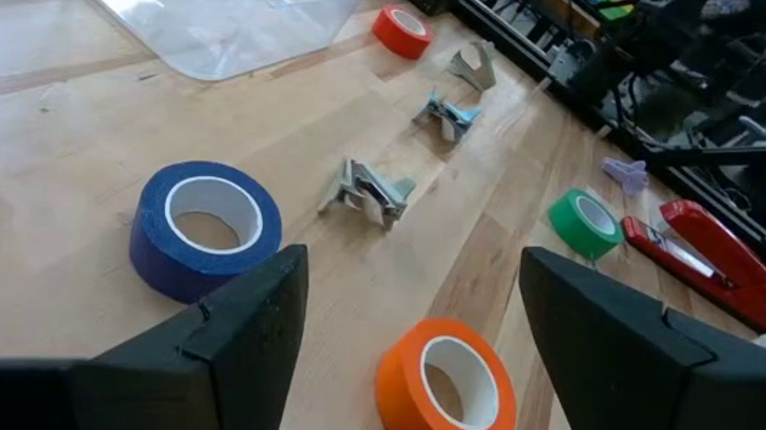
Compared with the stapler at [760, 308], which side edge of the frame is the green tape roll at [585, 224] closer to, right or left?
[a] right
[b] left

[b]

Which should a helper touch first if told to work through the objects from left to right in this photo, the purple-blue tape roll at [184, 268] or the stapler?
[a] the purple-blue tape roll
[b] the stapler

[a]

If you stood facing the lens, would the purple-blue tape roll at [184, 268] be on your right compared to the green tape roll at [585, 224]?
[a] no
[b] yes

[b]

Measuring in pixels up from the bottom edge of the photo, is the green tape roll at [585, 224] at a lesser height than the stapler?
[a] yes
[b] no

[b]

